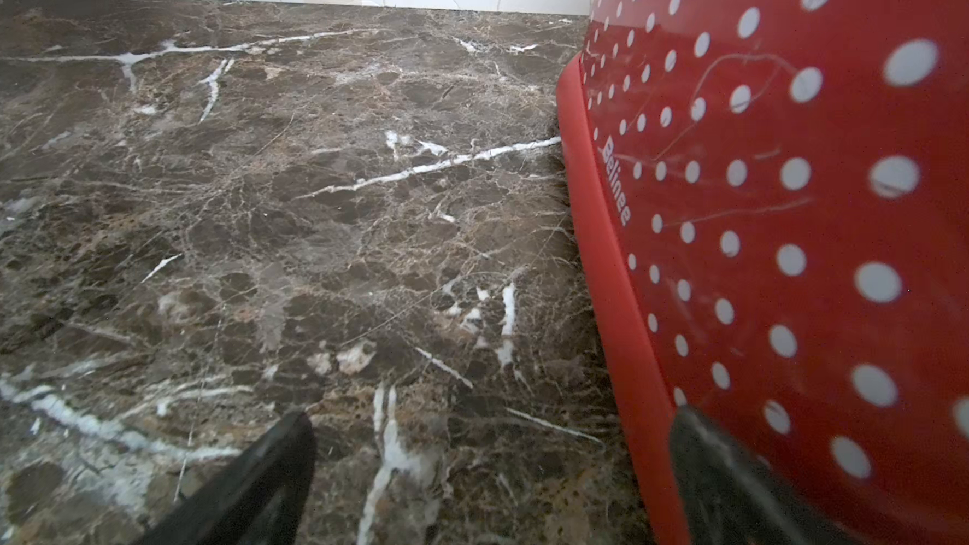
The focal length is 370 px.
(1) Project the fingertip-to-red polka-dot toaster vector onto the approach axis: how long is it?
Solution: The gripper's remaining advance to be level with the red polka-dot toaster is 0.8 in.
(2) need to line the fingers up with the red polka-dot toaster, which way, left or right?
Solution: The lateral correction needed for the red polka-dot toaster is to the right.
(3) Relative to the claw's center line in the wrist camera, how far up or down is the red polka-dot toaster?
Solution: Aligning the fingers with the red polka-dot toaster, as seen in the wrist camera, takes a vertical move of 3.0 in up.
